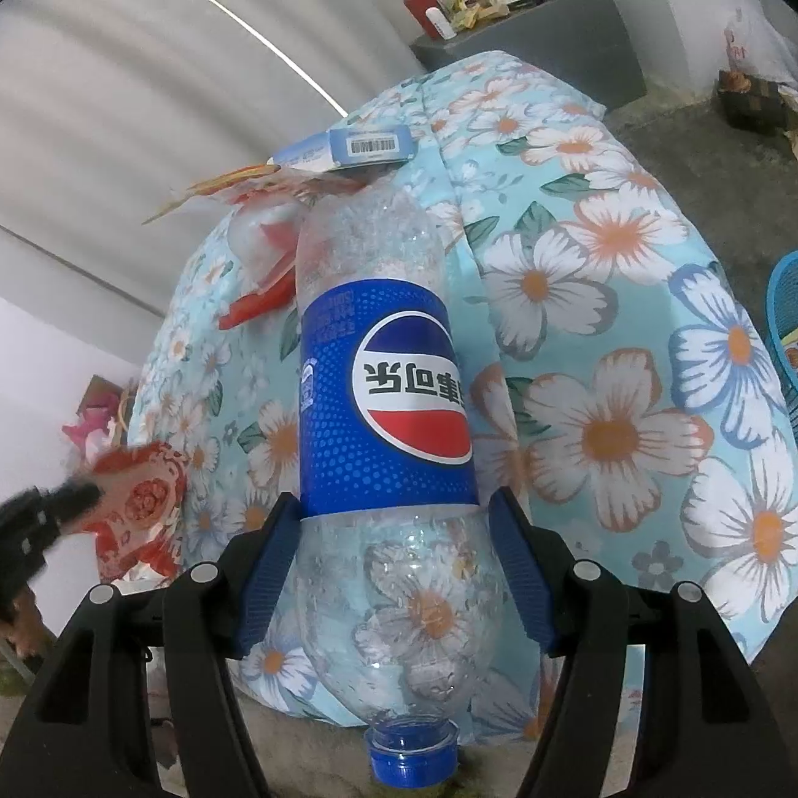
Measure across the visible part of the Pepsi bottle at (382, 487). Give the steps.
Actual size ≈ 5.5 cm
Opposite edges: (301, 498), (474, 476)
Apparent size = √((474 - 301)² + (498 - 476)²) = 174 px
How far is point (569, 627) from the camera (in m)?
0.06
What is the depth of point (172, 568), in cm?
25.0
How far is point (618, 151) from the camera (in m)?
0.16
